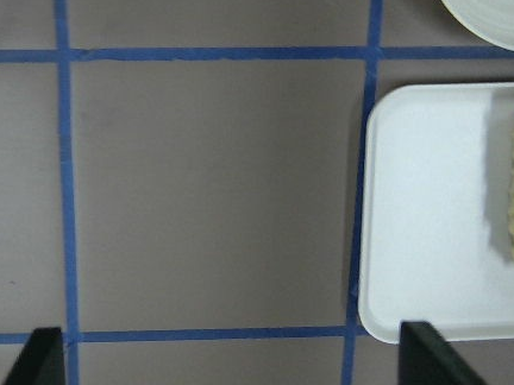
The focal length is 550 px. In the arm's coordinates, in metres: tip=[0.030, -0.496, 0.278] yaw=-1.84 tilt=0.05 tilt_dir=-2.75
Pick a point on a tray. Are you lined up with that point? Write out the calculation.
Tray: at (439, 265)
Spot straight below the gripper: (192, 158)
Error right in the picture ≈ 0.207 m
Error up in the picture ≈ -0.100 m
Picture right, in the arm's axes = (cos(yaw), sin(yaw)) = (cos(-1.84), sin(-1.84)) = (-0.266, -0.964)
Picture up, in the arm's axes = (-sin(yaw), cos(yaw)) = (0.964, -0.266)
Move = error right × picture right + error up × picture up = 0.207 × (-0.266, -0.964) + (-0.100) × (0.964, -0.266) = (-0.151, -0.173) m
Target = tip + move = (0.030, -0.496) + (-0.151, -0.173) = (-0.121, -0.669) m
Distance to move = √((-0.151)² + (-0.173)²) = 0.230 m
Lined up (within 0.02 m)? 0.230 ≥ 0.02, so no
